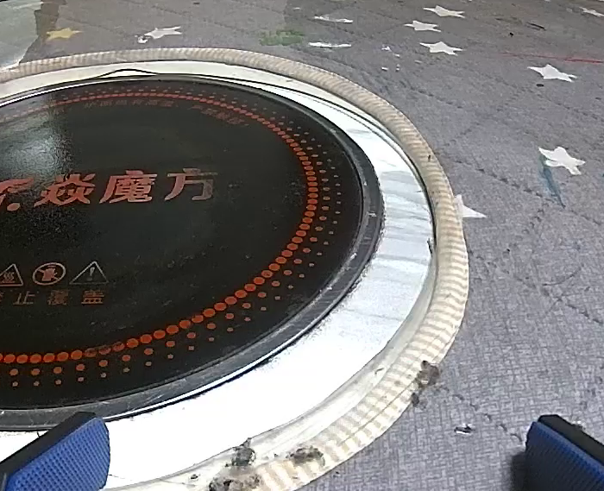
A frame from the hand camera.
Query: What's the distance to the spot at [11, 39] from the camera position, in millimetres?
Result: Approx. 398 millimetres.
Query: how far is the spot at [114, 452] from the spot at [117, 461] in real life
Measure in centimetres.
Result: Approx. 0.3 centimetres.
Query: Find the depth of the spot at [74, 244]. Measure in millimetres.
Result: Approx. 218 millimetres.
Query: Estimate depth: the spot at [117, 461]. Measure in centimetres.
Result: Approx. 14.5 centimetres.
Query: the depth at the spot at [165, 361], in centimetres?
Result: Approx. 17.5 centimetres.
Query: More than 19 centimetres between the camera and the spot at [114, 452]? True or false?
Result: False.
